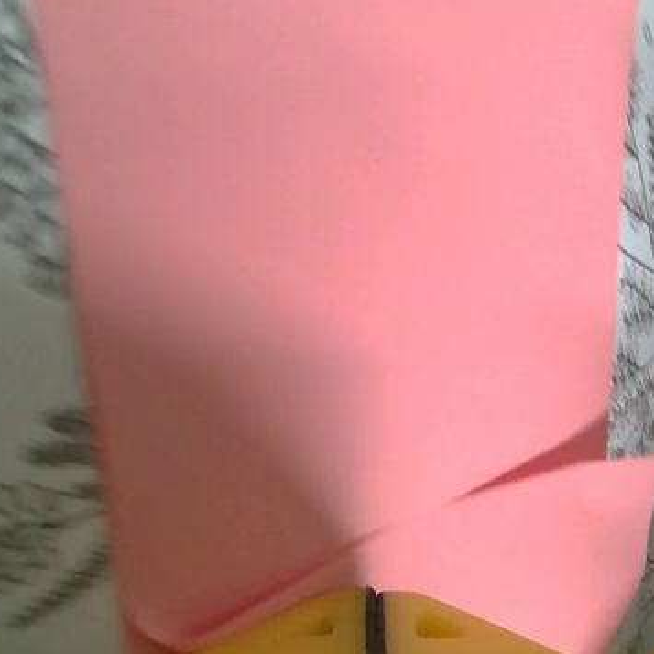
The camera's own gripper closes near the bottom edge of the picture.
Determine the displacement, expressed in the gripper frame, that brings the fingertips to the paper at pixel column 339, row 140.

left: 0.4 centimetres; up: 5.9 centimetres; forward: 1.7 centimetres

